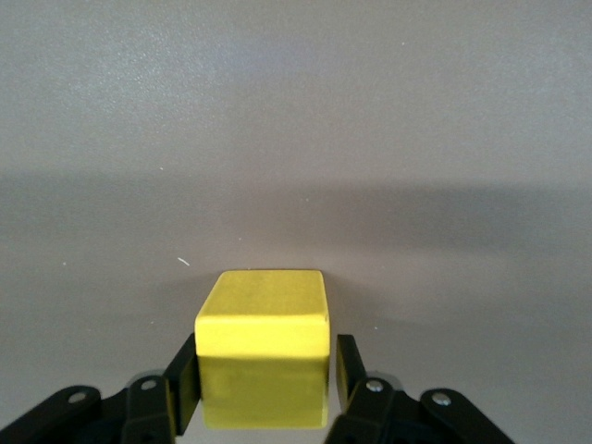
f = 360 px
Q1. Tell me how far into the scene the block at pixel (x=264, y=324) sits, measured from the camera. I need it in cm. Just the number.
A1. 13.1

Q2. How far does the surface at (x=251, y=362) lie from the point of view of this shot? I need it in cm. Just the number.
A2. 13.3

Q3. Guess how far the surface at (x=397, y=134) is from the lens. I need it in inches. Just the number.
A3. 6.3

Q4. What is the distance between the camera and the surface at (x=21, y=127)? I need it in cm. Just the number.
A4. 16.5

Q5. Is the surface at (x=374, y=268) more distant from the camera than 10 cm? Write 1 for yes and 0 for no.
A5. 1

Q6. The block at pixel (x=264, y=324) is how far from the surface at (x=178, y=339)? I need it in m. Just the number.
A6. 0.081

